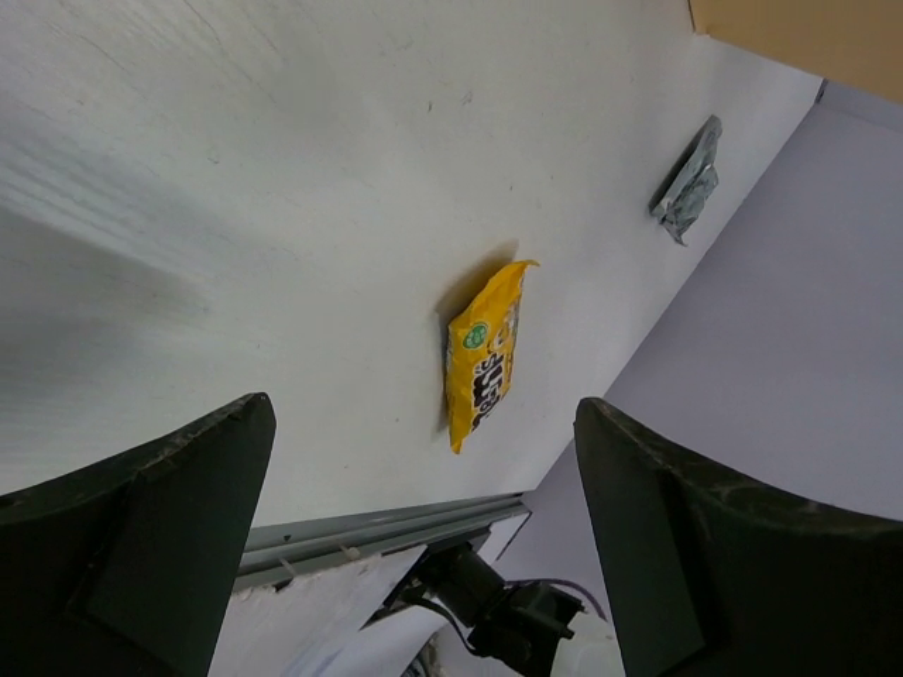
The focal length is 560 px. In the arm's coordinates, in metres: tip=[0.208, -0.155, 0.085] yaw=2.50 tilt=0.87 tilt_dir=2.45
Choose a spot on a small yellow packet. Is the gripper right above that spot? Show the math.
Small yellow packet: pixel (484, 330)
Spot straight below the gripper: (266, 289)
Offset right in the image ~ 0.094 m
Offset up in the image ~ -0.094 m
Image right, in the arm's axes = (cos(yaw), sin(yaw)) = (cos(2.50), sin(2.50)) = (-0.801, 0.598)
Image up, in the arm's axes = (-sin(yaw), cos(yaw)) = (-0.598, -0.801)
Move = offset right * image right + offset up * image up = 0.094 * (-0.801, 0.598) + (-0.094) * (-0.598, -0.801) = (-0.019, 0.132) m
Goal = tip + move = (0.208, -0.155) + (-0.019, 0.132) = (0.189, -0.023) m
Distance to move = sqrt((-0.019)**2 + 0.132**2) = 0.133 m
Lined up (within 0.02 m)? 0.133 >= 0.02, so no
